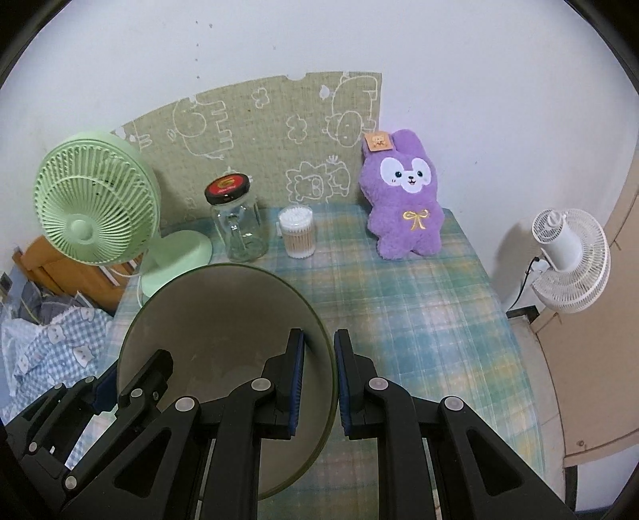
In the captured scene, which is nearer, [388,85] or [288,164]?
[388,85]

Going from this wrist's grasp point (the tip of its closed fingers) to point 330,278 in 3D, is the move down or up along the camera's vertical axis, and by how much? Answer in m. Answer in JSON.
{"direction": "up", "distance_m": 0.030}

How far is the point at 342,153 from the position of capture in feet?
1.352

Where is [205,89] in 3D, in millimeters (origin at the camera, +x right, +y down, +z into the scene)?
(-189, -308, 295)

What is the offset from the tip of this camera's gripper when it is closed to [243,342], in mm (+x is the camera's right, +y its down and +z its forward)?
(-50, 9, 24)

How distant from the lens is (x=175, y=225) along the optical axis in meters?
0.503

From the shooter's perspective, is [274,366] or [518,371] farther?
[518,371]

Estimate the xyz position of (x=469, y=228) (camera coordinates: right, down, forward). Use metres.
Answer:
(0.401, -0.119, 0.552)

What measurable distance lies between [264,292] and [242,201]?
0.251 metres

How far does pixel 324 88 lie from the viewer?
1.038 ft

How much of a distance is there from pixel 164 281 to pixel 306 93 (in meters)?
0.404

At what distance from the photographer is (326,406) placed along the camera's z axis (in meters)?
0.093

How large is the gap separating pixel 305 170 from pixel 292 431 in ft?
1.461

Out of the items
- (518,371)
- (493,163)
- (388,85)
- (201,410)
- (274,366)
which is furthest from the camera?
(493,163)

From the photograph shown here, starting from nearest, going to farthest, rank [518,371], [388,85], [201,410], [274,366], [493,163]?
1. [201,410]
2. [274,366]
3. [518,371]
4. [388,85]
5. [493,163]

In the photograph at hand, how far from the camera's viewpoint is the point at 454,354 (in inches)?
11.18

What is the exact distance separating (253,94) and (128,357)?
0.402 m

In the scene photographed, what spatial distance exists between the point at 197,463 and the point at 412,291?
0.356 m

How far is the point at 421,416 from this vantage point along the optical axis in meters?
0.065

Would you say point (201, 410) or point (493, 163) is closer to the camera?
point (201, 410)

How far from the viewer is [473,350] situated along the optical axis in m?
0.283

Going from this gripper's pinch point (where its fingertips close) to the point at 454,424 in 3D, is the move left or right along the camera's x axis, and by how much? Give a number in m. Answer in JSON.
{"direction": "right", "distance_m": 0.040}

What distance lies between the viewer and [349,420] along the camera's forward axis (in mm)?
68

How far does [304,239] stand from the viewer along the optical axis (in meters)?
0.389

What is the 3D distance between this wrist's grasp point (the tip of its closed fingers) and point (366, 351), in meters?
0.196

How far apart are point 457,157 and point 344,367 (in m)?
0.503

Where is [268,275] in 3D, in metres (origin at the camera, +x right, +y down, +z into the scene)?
(-0.026, 0.001, 0.127)
